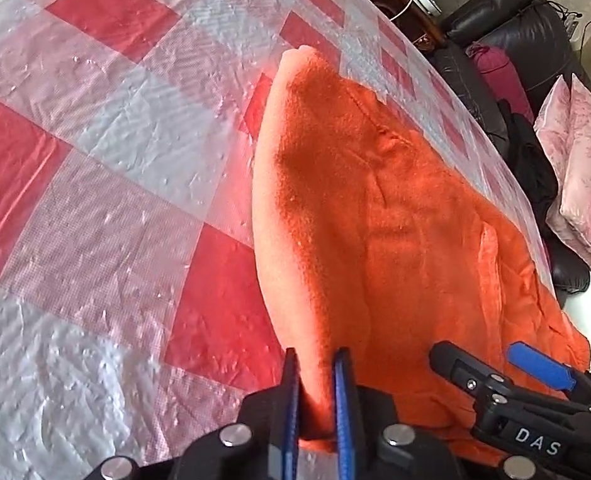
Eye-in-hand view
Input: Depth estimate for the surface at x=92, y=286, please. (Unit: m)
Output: The surface at x=92, y=286 is at a depth of 0.100 meters.
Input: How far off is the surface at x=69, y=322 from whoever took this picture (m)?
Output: From where the picture was taken, the surface at x=69, y=322 is about 0.091 meters away.
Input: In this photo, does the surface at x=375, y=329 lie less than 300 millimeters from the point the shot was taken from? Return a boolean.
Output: true
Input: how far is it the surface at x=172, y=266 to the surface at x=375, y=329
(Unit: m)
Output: Between the surface at x=172, y=266 and the surface at x=375, y=329, the distance is 0.091 meters.
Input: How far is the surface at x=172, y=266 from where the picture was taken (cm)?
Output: In camera coordinates, the surface at x=172, y=266 has a depth of 12.0 centimeters.
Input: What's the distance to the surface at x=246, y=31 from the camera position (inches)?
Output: Relative to the camera, the surface at x=246, y=31 sits at a depth of 8.1 inches.
